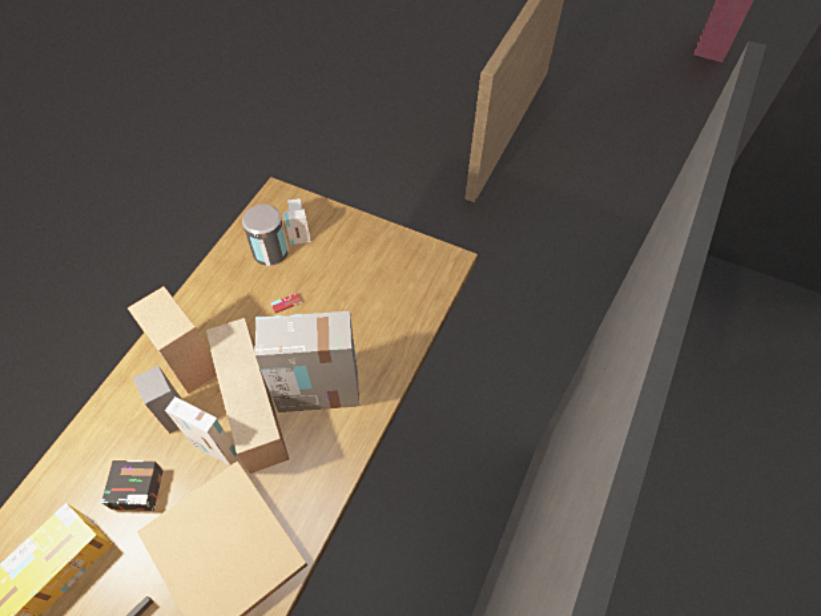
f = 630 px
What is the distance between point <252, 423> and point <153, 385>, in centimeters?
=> 16.8 cm
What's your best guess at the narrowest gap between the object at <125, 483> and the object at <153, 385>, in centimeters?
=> 6.2 cm
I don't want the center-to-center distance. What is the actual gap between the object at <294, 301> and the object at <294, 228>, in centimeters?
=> 12.6 cm
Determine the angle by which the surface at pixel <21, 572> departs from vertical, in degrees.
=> 90°
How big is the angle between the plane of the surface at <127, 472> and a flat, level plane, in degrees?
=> 0°
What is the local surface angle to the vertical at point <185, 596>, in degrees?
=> 90°
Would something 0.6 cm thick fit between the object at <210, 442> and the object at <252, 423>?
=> Yep
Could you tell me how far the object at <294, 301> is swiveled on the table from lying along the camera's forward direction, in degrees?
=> 62°
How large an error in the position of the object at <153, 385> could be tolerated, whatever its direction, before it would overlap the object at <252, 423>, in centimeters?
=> 7.1 cm
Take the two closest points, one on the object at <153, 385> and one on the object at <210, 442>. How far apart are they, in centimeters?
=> 3.3 cm
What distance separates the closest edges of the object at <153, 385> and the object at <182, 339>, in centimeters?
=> 1.3 cm
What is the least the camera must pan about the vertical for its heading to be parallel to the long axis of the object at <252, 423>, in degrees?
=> 23°
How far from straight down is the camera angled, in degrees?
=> 33°
